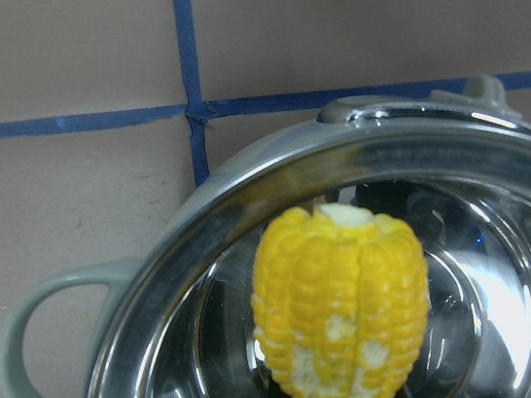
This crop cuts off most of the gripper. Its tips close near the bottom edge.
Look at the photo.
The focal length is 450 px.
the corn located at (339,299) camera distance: 4.2 inches
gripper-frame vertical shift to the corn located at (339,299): up 1.8 inches
